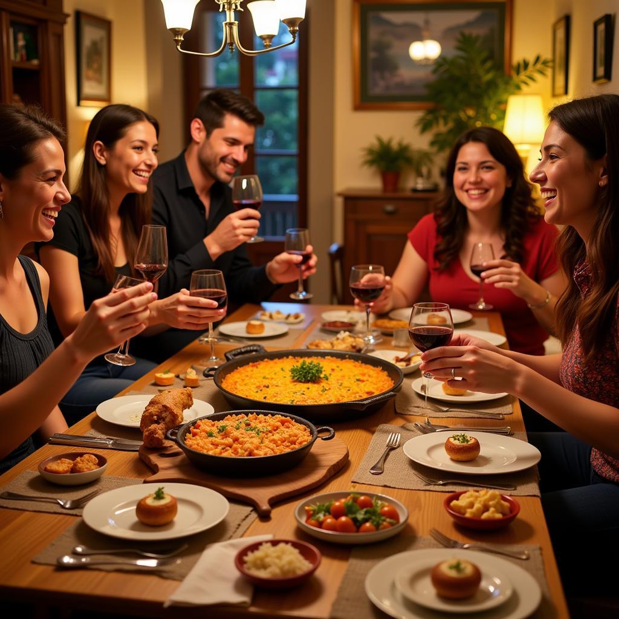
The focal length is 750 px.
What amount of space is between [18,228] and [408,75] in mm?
4353

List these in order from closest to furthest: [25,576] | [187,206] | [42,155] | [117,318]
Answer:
[25,576] < [117,318] < [42,155] < [187,206]

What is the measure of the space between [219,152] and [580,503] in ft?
7.72

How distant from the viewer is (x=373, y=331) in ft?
8.73

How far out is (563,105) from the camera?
191 cm

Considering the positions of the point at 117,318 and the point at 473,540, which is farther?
the point at 117,318

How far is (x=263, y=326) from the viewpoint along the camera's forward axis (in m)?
2.62

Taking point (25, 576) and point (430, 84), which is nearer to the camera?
point (25, 576)

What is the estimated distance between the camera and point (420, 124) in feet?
18.7

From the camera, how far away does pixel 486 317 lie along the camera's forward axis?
9.62 ft

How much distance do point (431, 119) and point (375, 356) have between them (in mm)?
3776

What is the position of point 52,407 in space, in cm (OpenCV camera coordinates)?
(-54, 21, 158)

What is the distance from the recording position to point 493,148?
313 centimetres

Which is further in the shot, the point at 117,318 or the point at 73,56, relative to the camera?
the point at 73,56

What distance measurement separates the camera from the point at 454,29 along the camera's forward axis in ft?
18.1

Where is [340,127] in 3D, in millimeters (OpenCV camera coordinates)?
(244, -1427, 5875)

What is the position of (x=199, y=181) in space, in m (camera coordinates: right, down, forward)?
(-0.52, -0.60, 3.53)

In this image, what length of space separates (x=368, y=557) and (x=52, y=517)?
0.56 meters

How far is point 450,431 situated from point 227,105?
2.28 metres

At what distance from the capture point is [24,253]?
447cm

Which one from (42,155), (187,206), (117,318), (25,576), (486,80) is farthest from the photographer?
(486,80)

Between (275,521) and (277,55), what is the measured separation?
17.6ft

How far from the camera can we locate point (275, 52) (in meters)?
6.07
